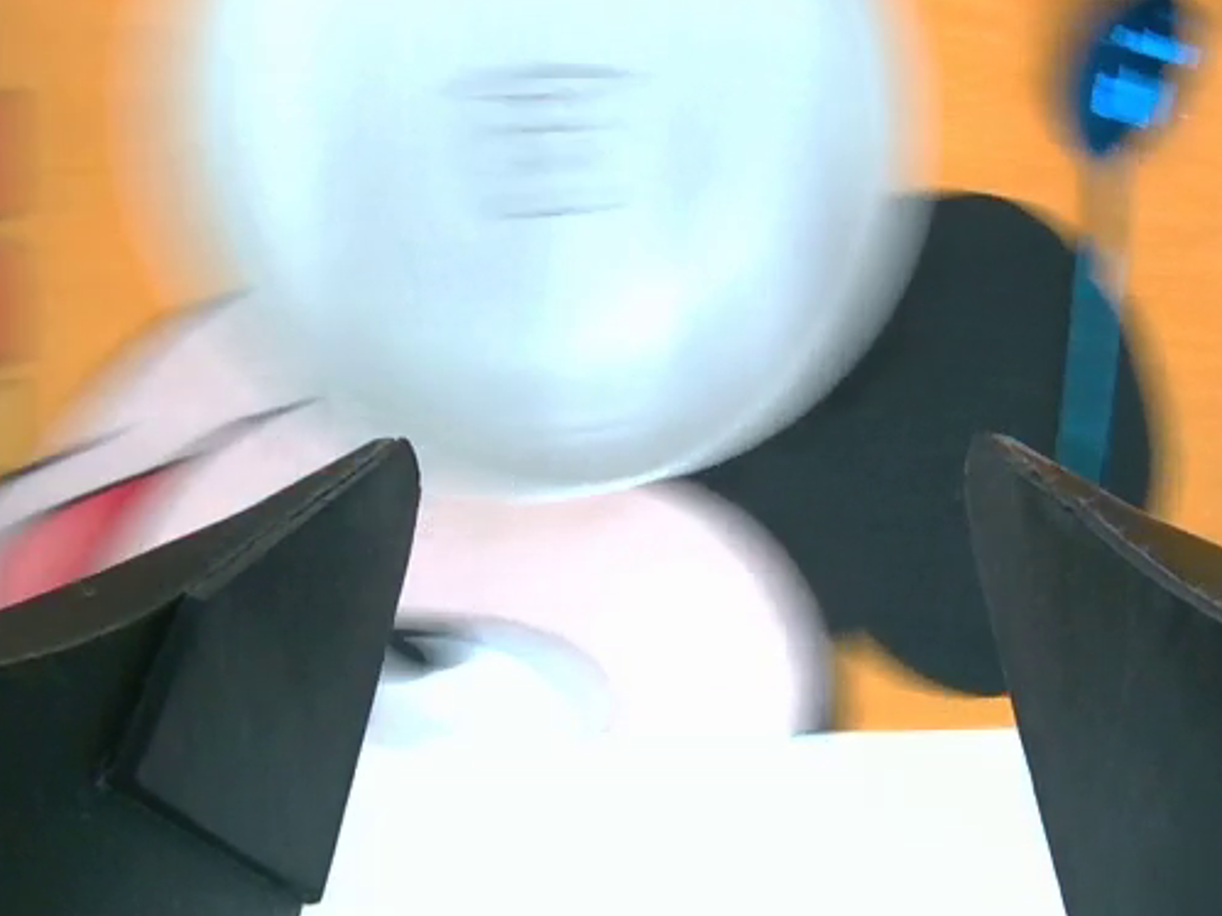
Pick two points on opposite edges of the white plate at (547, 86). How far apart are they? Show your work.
True size ≈ 19.6 cm
Edges: (194, 178), (903, 64)
Size in pixels = √((903 − 194)² + (178 − 64)²) = 718 px
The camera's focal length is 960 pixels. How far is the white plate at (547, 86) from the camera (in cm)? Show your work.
Depth = focal length × true size ÷ size in pixels = 960 × 19.6 ÷ 718 = 26.2 cm
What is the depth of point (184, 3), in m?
0.243
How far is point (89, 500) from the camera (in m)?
0.266
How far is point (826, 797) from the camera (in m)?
0.309
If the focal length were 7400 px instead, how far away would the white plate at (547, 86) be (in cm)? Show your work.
Depth = focal length × true size ÷ size in pixels = 7400 × 19.6 ÷ 718 = 202.0 cm
